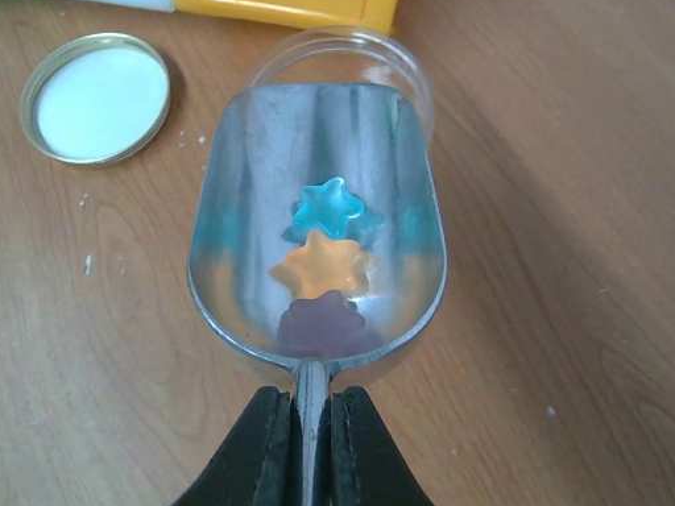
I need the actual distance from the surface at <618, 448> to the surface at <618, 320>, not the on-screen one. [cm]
5.6 cm

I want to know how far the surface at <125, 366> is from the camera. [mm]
242 mm

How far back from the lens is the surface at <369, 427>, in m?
0.076 m

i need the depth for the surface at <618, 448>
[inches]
9.0 in

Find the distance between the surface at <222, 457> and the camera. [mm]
68 mm

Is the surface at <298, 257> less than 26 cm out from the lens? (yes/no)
Yes

